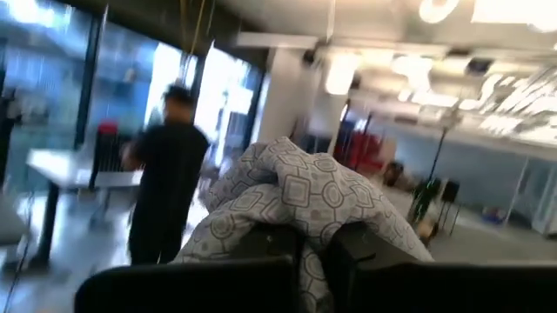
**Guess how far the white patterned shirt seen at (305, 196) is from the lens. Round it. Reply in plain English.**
In this image, the depth of the white patterned shirt seen at (305, 196) is roughly 0.07 meters.

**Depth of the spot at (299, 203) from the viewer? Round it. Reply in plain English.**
From where the picture was taken, the spot at (299, 203) is about 0.07 meters away.

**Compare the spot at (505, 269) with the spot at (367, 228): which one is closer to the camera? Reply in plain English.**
In this photo, of the spot at (505, 269) and the spot at (367, 228), the one closer to the camera is the spot at (505, 269).

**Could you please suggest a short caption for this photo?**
Gripper holding up patterned fabric indoors

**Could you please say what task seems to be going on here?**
The gripper seems to be picking up or handling a piece of cloth.

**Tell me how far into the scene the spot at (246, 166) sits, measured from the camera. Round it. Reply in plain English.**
In this image, the depth of the spot at (246, 166) is roughly 0.09 meters.

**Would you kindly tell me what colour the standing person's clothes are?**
Black

